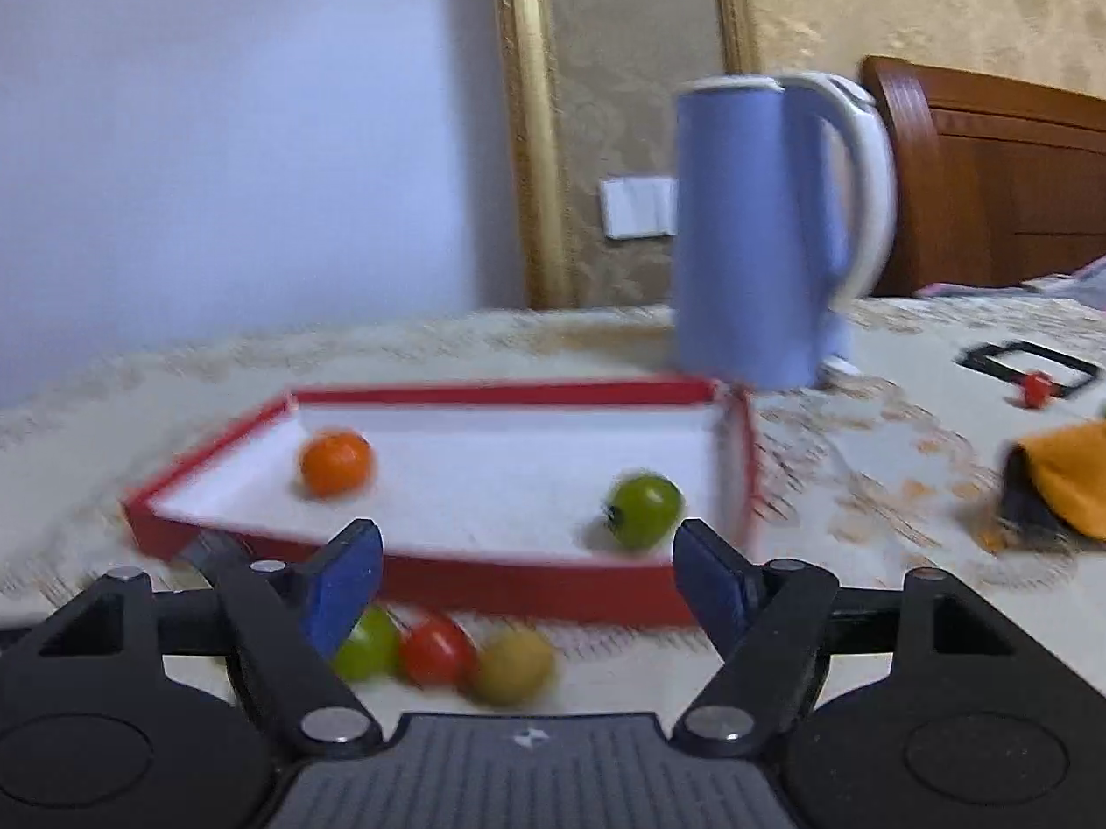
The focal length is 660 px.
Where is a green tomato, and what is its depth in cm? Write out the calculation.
Pixel: (645, 509)
Opposite edges: (610, 533), (677, 487)
Apparent size = sqrt((677 - 610)**2 + (533 - 487)**2) = 81 px
True size ~ 3.5 cm
Depth = focal length * true size / apparent size = 660 * 3.5 / 81 = 28.5 cm
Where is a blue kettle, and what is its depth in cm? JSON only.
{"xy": [768, 238], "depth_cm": 43.6}
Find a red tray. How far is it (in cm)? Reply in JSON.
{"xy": [448, 571], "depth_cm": 24.6}
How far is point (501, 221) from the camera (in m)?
1.08
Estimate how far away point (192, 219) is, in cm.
103.6
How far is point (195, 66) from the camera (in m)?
0.96
